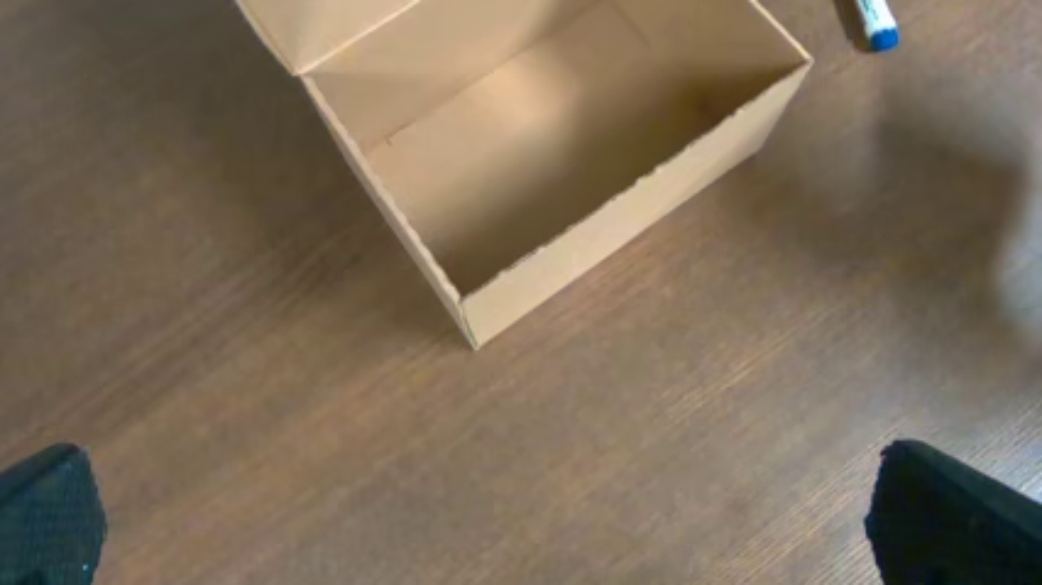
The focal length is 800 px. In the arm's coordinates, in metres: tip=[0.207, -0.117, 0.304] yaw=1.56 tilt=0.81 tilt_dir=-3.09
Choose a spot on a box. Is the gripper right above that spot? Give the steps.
Box: at (534, 55)
Going straight down, the gripper lands at: (530, 494)
Error right in the image ≈ 0.003 m
Error up in the image ≈ 0.245 m
Image right, in the arm's axes = (cos(yaw), sin(yaw)) = (cos(1.56), sin(1.56)) = (0.011, 1.000)
Image up, in the arm's axes = (-sin(yaw), cos(yaw)) = (-1.000, 0.011)
Move = error right × image right + error up × image up = 0.003 × (0.011, 1.000) + 0.245 × (-1.000, 0.011) = (-0.245, 0.006) m
Target = tip + move = (0.207, -0.117) + (-0.245, 0.006) = (-0.038, -0.111) m
Distance to move = √((-0.245)² + 0.006²) = 0.245 m
Lined up (within 0.02 m)? 0.245 ≥ 0.02, so no
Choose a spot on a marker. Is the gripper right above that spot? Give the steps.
Marker: at (881, 33)
Going straight down, the gripper lands at: (530, 494)
Error right in the image ≈ 0.201 m
Error up in the image ≈ 0.247 m
Image right, in the arm's axes = (cos(yaw), sin(yaw)) = (cos(1.56), sin(1.56)) = (0.011, 1.000)
Image up, in the arm's axes = (-sin(yaw), cos(yaw)) = (-1.000, 0.011)
Move = error right × image right + error up × image up = 0.201 × (0.011, 1.000) + 0.247 × (-1.000, 0.011) = (-0.245, 0.204) m
Target = tip + move = (0.207, -0.117) + (-0.245, 0.204) = (-0.038, 0.087) m
Distance to move = √((-0.245)² + 0.204²) = 0.319 m
Lined up (within 0.02 m)? 0.319 ≥ 0.02, so no
